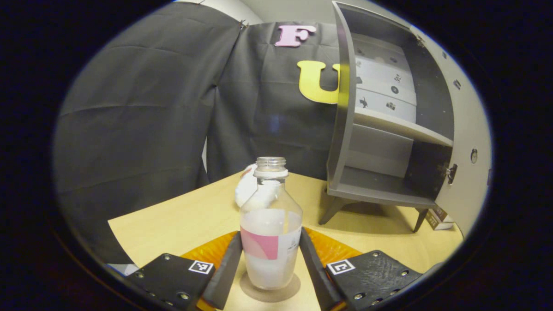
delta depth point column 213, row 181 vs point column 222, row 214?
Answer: approx. 73.8 cm
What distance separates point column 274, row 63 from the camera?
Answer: approx. 84.0 cm
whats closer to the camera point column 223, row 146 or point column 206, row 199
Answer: point column 206, row 199
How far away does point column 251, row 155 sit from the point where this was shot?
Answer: approx. 97.5 cm
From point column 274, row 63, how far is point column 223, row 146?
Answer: approx. 78.1 cm
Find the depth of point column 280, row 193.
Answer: approx. 13.2 cm
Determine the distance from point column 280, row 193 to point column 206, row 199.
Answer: approx. 41.5 cm
